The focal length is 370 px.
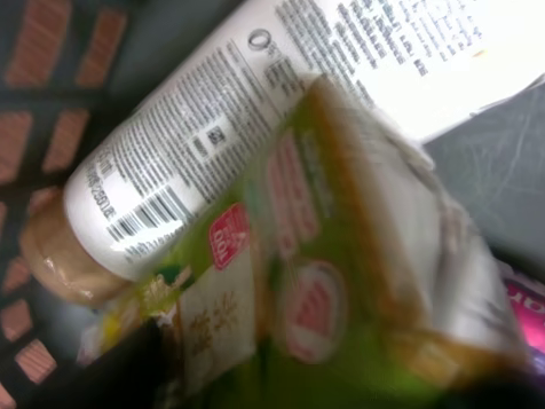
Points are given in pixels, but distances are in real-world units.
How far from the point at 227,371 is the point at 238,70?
78 mm

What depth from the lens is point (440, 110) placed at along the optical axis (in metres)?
0.098

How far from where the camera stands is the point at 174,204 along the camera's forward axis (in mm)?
114

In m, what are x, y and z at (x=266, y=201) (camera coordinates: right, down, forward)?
(-0.001, -0.001, 0.080)

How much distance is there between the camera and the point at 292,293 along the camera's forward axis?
0.209 ft

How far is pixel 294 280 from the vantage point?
0.065 meters

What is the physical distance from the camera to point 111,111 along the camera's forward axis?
0.143m

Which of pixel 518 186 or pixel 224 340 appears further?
pixel 518 186

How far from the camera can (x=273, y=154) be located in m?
0.086

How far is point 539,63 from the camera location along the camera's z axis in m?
0.089

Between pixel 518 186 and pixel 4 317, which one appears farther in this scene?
pixel 4 317

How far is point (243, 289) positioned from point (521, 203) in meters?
0.116

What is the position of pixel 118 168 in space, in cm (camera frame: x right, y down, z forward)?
(-4.7, -1.1, 11.7)

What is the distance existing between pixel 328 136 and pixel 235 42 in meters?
0.049

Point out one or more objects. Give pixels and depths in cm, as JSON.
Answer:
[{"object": "printed barcode", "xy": [150, 214], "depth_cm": 11.6}]

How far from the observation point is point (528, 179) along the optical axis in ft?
0.428

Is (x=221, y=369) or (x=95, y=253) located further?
(x=95, y=253)

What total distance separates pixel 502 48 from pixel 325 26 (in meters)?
0.045
